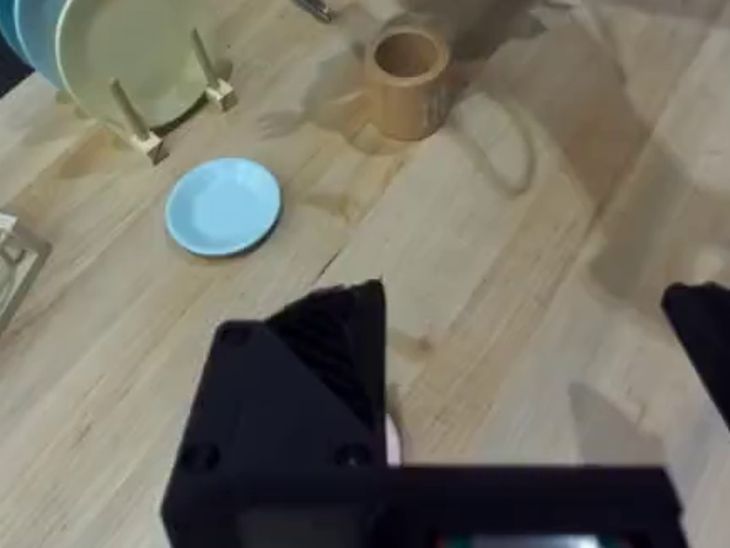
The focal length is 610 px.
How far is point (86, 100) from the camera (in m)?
0.406
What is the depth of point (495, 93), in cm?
47.5
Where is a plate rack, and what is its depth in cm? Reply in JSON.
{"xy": [145, 140], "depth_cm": 44.5}
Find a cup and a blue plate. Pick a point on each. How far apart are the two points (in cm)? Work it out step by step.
Cup: at (407, 81), depth ≈ 40.7 cm
Blue plate: at (226, 207), depth ≈ 43.0 cm
Offset across the image ≈ 15.1 cm
Depth offset = 43.0 - 40.7 = 2.3 cm
Total distance = √(offset across the image² + depth offset²) = √(15.1² + 2.3²) = 15.3 cm
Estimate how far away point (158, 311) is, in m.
0.397
